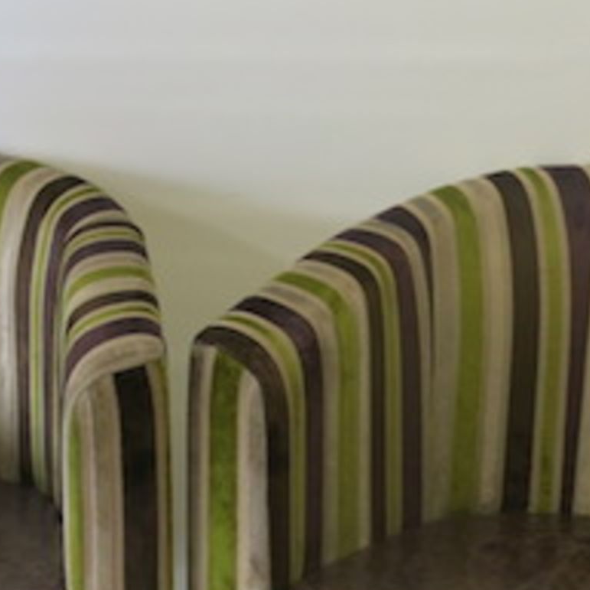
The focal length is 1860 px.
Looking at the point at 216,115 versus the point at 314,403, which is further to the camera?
the point at 216,115

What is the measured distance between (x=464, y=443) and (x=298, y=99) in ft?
1.57

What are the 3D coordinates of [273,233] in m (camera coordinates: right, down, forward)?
(-0.03, -0.08, 2.35)

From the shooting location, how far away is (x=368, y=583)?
1846mm

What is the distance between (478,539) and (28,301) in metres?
0.60

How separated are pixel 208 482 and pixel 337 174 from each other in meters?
0.62

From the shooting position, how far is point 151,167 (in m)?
2.35

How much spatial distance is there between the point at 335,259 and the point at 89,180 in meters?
0.49

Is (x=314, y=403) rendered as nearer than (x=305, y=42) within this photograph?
Yes

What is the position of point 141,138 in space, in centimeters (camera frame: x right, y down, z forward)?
(-19, -20, 235)

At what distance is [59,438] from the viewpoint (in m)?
2.10

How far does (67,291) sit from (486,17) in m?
0.62

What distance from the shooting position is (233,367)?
1.78 m

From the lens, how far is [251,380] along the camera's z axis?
1.78 meters

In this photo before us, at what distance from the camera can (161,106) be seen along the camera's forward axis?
233cm

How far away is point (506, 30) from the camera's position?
7.33 feet

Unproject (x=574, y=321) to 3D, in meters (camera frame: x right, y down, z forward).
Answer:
(0.32, 0.03, 2.15)

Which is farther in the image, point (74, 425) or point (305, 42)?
point (305, 42)

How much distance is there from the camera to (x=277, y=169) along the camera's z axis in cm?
232

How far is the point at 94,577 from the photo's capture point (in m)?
1.80

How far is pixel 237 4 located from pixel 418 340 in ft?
1.63
